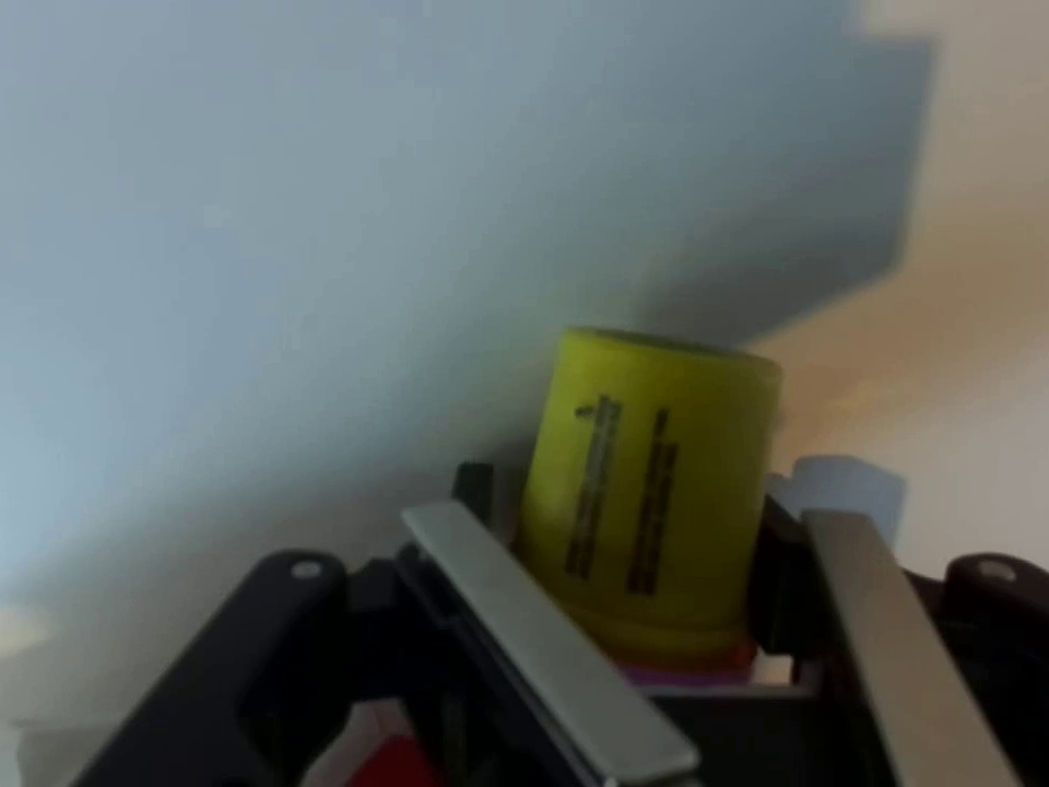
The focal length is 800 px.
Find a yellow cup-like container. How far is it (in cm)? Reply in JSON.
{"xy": [646, 479], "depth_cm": 12.8}
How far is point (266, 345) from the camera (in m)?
0.156
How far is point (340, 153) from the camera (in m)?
0.144
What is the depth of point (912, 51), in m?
0.146
